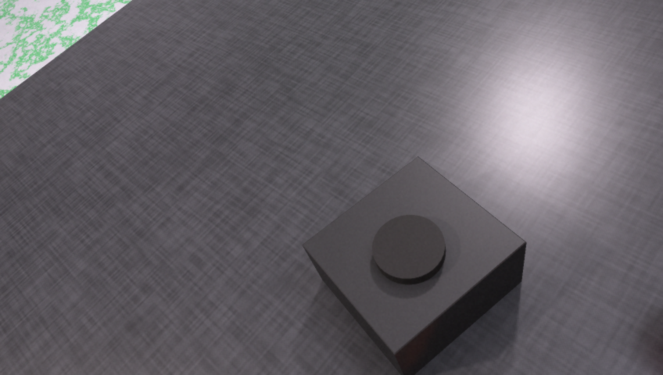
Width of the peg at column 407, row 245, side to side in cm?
3.5 centimetres.
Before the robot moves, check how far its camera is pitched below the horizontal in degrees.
51°.
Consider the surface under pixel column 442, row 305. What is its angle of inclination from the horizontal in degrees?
1°.
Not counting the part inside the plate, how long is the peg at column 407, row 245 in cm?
0.7 centimetres.
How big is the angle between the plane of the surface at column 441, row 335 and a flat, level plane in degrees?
90°.
